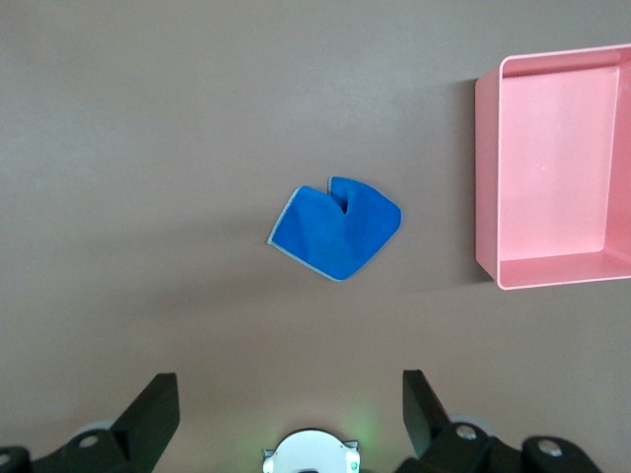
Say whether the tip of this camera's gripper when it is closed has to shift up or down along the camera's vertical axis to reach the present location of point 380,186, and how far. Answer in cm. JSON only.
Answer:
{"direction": "up", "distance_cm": 14.4}

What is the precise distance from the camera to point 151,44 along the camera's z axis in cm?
57.0

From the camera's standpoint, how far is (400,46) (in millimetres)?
571

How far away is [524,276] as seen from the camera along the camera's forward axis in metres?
0.585

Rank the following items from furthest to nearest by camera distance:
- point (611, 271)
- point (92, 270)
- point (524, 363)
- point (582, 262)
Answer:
point (524, 363)
point (92, 270)
point (582, 262)
point (611, 271)

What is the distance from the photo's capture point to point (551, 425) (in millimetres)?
730

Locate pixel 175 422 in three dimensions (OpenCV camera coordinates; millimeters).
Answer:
(-55, 72, 148)

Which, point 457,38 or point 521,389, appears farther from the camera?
point 521,389

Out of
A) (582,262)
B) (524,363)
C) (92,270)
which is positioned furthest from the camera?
(524,363)

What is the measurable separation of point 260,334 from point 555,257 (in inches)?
20.67

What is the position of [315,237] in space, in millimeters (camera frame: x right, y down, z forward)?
(-3, 0, 636)

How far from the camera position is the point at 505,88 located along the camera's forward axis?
0.585 meters

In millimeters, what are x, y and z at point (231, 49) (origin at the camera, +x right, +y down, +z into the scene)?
(-131, -284, 572)

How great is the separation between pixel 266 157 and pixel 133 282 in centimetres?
31.9

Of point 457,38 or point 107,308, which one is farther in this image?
point 107,308

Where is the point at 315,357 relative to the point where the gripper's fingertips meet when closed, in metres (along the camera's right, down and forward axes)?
(0.007, 0.158, 0.531)

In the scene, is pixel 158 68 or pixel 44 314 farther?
pixel 44 314

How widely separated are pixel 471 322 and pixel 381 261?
0.663ft

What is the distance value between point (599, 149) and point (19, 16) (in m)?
0.913

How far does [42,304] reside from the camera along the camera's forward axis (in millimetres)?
670

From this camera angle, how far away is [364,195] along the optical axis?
1.981ft

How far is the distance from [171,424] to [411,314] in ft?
1.912

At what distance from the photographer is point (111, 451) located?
9.8 centimetres

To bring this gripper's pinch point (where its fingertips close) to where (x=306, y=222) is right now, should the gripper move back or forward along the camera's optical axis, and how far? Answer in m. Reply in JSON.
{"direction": "forward", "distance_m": 0.468}

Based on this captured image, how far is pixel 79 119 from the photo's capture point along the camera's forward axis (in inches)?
23.46

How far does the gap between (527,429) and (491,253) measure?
410mm

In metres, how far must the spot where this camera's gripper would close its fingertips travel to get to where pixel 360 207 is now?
0.464
